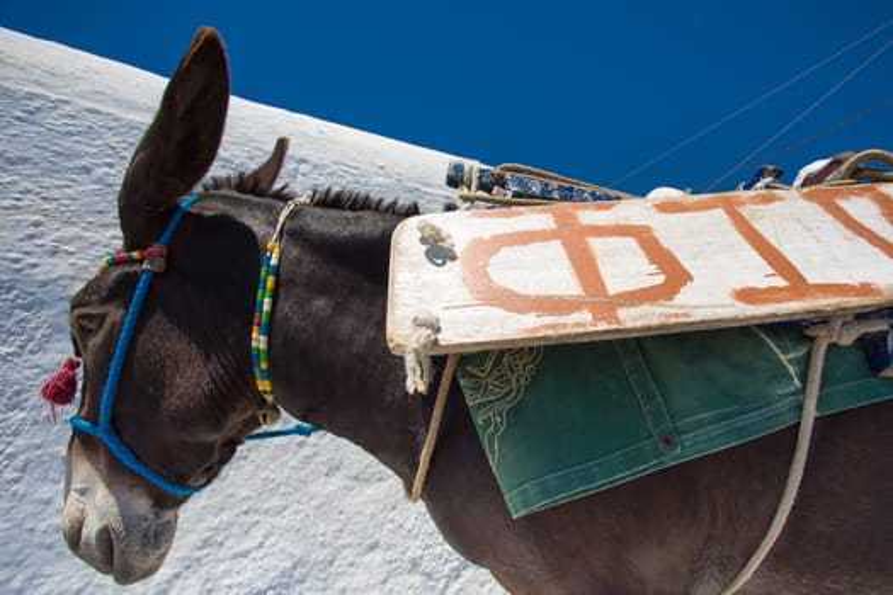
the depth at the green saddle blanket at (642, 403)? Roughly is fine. 85 centimeters
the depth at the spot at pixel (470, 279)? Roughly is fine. 88 centimeters
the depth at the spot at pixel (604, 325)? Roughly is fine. 78 centimeters
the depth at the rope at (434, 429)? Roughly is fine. 91 centimeters
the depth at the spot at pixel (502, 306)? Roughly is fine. 83 centimeters
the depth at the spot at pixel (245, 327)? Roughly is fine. 106 centimeters
